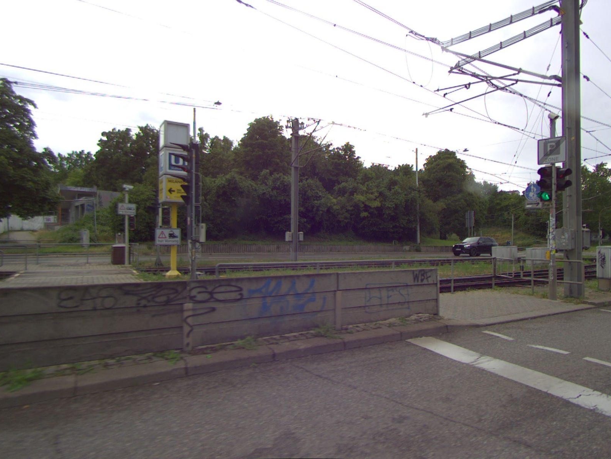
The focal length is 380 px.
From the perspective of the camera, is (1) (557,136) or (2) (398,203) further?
(2) (398,203)

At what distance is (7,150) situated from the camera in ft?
86.9

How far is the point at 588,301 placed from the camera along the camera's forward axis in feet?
27.6

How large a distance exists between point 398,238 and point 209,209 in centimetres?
2179

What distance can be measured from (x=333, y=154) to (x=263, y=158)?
43.4ft

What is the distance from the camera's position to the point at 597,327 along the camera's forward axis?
6.23 meters

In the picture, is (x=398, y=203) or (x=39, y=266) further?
(x=398, y=203)

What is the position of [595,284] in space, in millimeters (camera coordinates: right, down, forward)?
(8365, 1506, 10814)

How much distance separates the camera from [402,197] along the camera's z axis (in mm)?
40278

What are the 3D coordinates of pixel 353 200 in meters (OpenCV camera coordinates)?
(4.78, -2.81, 37.50)

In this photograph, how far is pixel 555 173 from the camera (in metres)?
77.4

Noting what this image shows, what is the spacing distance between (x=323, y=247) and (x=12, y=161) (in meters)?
24.2

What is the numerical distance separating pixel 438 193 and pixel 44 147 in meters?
47.1

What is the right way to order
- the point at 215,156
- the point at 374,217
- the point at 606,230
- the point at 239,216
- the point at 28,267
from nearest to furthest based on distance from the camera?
the point at 28,267
the point at 239,216
the point at 374,217
the point at 215,156
the point at 606,230

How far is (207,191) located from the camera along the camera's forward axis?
28556mm

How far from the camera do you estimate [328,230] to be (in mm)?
37448

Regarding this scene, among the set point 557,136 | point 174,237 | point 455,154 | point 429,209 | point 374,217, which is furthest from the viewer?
point 455,154

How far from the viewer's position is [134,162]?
2014 inches

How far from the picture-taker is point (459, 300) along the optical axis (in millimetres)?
8079

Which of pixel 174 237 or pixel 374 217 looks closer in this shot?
pixel 174 237

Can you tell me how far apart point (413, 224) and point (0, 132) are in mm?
38493

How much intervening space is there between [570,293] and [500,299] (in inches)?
84.0

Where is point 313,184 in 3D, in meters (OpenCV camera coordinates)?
(0.75, -3.99, 34.50)
